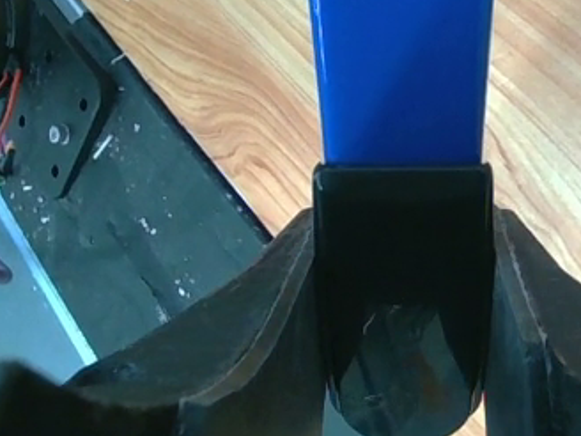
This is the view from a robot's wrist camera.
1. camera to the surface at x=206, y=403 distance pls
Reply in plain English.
The distance from the camera to the surface at x=206, y=403 is 0.066 m.
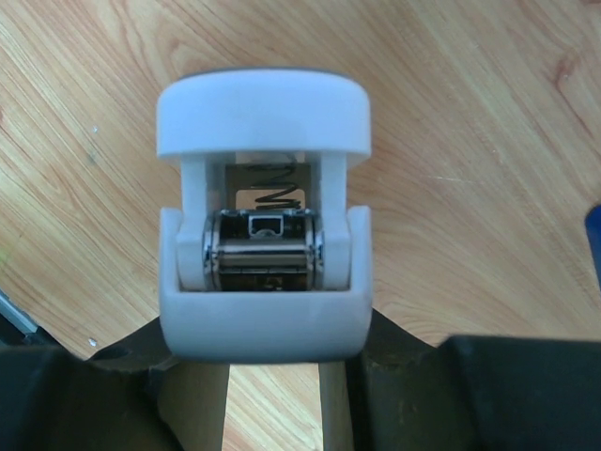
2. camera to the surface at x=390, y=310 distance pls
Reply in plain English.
The distance from the camera to the surface at x=390, y=310 is 0.170 m.
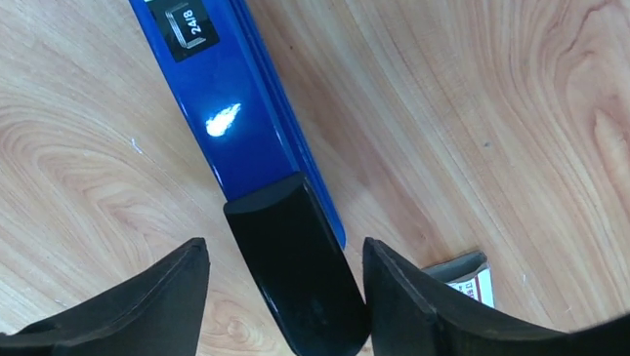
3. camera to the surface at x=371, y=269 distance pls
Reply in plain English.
The distance from the camera to the surface at x=371, y=269 is 0.127 m.
